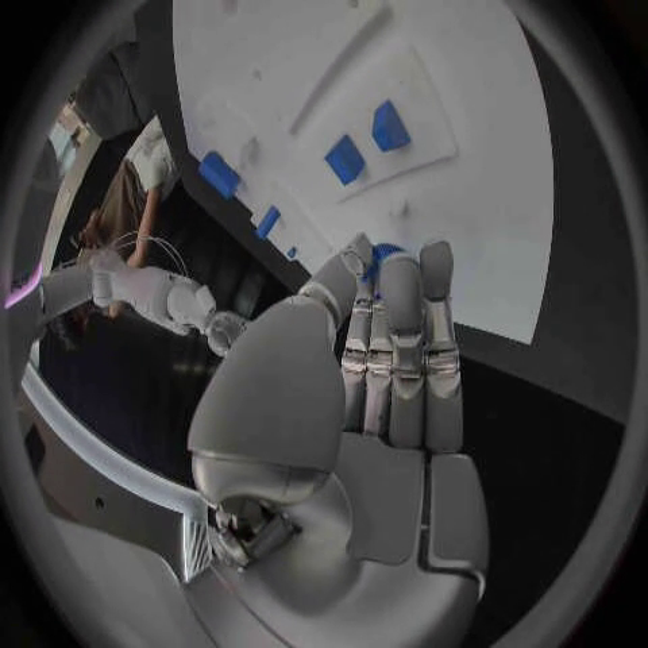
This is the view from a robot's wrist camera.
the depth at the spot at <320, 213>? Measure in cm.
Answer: 20.2 centimetres.
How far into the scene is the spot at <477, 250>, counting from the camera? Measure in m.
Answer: 0.109 metres.
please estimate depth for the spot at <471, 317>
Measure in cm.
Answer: 16.7 centimetres.
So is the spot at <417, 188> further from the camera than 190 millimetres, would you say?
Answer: Nope.
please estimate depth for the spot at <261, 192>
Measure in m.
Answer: 0.231 metres.
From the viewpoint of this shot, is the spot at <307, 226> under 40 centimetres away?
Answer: Yep.
